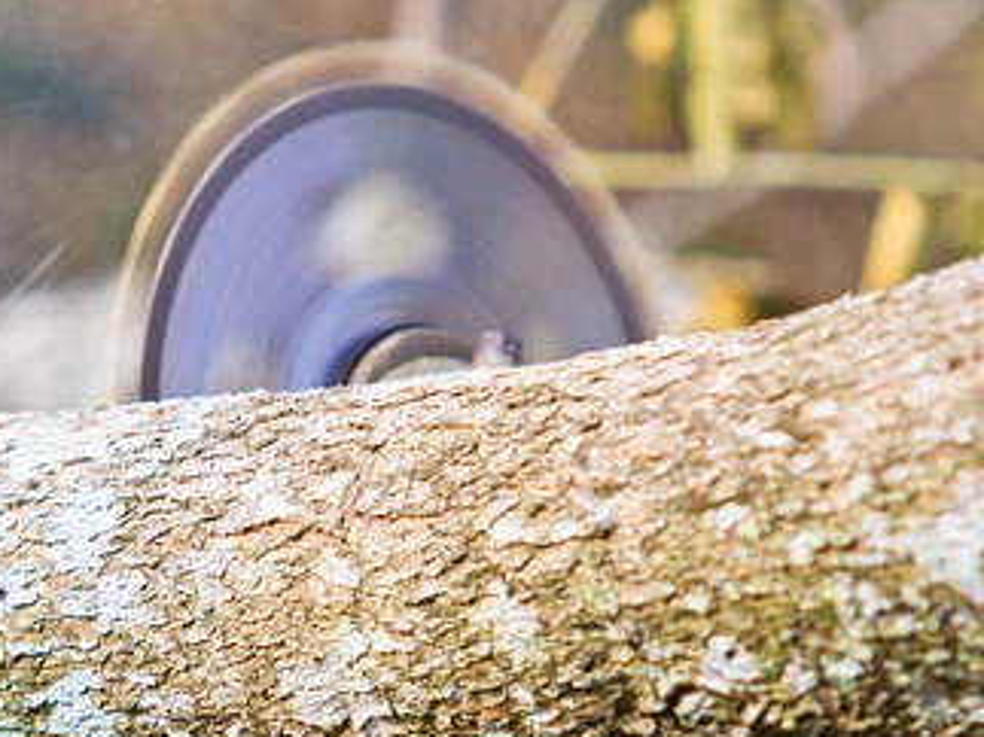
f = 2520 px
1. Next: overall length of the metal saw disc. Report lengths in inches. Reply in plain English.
Physically, the metal saw disc is about 4.5 inches in length.
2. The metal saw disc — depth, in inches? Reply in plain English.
From the viewpoint of this photo, the metal saw disc is 22.8 inches away.
